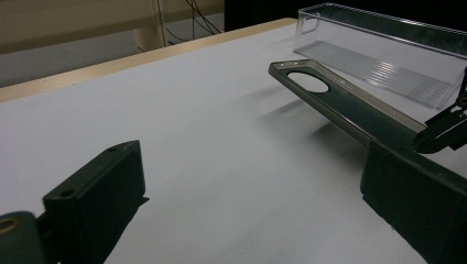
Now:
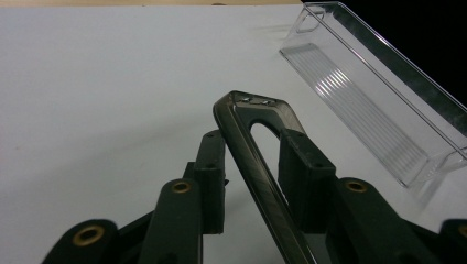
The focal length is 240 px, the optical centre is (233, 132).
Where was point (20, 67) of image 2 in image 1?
[132, 95]
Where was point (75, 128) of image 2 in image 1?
[170, 117]
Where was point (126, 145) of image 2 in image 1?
[203, 120]
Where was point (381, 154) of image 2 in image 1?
[405, 93]
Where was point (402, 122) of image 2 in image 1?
[414, 64]
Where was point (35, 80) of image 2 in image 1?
[142, 100]
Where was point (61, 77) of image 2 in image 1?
[154, 95]
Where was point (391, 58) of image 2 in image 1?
[384, 23]
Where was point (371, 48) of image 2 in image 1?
[365, 23]
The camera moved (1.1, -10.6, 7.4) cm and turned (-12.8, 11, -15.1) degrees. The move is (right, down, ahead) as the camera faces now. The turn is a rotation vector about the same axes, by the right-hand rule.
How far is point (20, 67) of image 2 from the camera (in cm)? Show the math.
Same point in image 1: (132, 95)
Lens distortion: small
Corrected for the turn = (132, 95) rotated by (12.8, -11, 15.1) degrees = (86, -8)
Parallax in y = -8 - 67 = -75 px
Pixels from centre = -8 - 132 = -140 px
Depth = (focal length · move down - pixels from centre · move ahead) / parallax = (240 · (-10.6) - (-140) · 7.4) / (-75) = (-2544 - (-1036)) / (-75) = -1508 / (-75) = 20.1 cm
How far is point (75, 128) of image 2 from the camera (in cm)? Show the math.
Same point in image 1: (170, 117)
Lens distortion: small
Corrected for the turn = (170, 117) rotated by (12.8, -11, 15.1) degrees = (128, 34)
Parallax in y = 34 - 128 = -94 px
Pixels from centre = 34 - 132 = -98 px
Depth = (focal length · move down - pixels from centre · move ahead) / parallax = (240 · (-10.6) - (-98) · 7.4) / (-94) = (-2544 - (-725.2)) / (-94) = -1818.8 / (-94) = 19.3 cm
